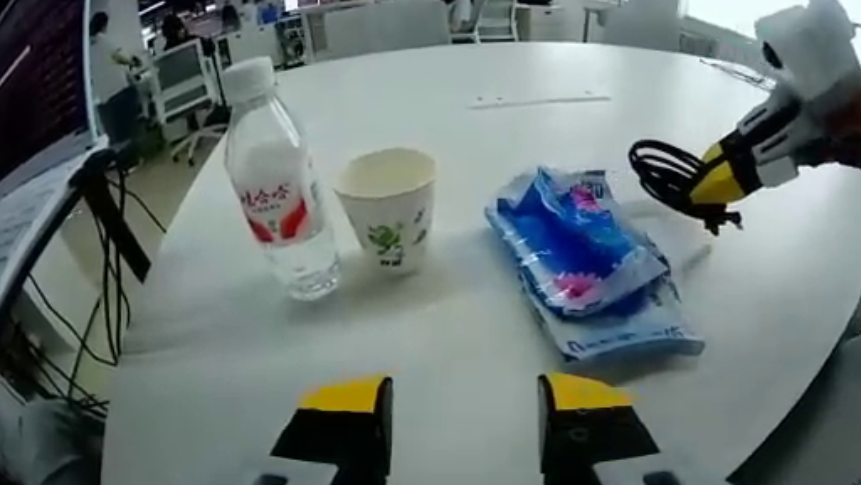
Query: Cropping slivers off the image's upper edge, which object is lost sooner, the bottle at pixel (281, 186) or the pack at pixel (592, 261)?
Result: The bottle
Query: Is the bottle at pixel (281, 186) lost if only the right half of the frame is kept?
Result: Yes
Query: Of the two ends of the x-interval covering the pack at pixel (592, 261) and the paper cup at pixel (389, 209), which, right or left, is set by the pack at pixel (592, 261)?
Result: Right
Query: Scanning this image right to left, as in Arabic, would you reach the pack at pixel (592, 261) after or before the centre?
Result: Before
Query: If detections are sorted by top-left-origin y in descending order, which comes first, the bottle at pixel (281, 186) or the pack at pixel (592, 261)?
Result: The pack
